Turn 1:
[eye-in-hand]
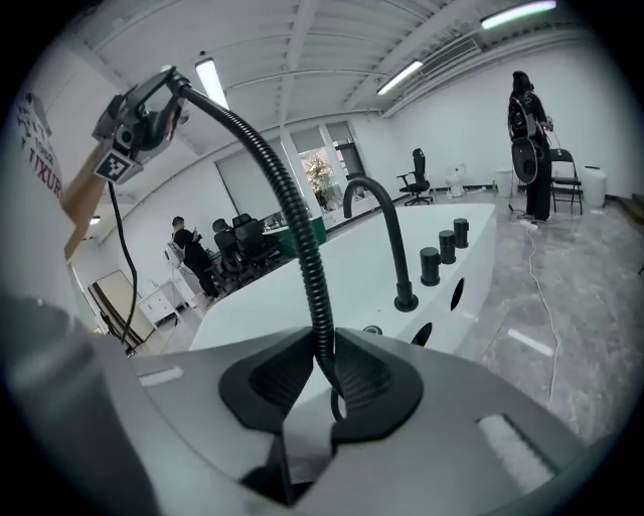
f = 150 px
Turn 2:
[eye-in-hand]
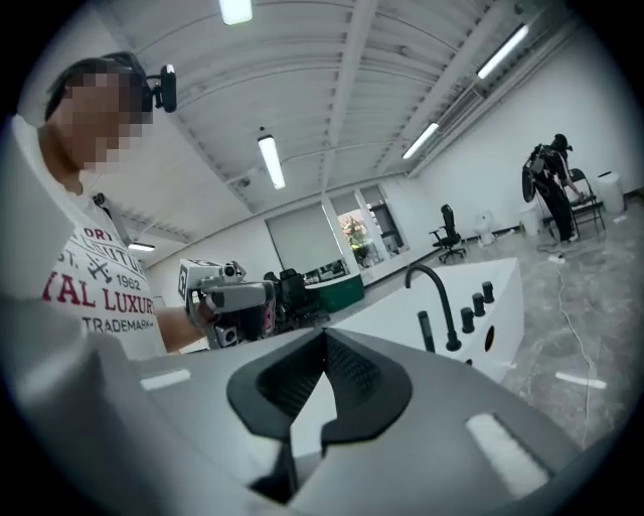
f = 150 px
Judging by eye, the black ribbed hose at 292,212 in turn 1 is 0.08 meters from the camera.
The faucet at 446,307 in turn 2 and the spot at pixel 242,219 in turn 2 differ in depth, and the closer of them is the faucet at 446,307 in turn 2.
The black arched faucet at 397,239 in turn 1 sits 0.27 meters from the camera.
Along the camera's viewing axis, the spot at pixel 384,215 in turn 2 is 4.24 meters out.
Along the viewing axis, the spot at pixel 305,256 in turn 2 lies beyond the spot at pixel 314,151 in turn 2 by 1.57 meters.
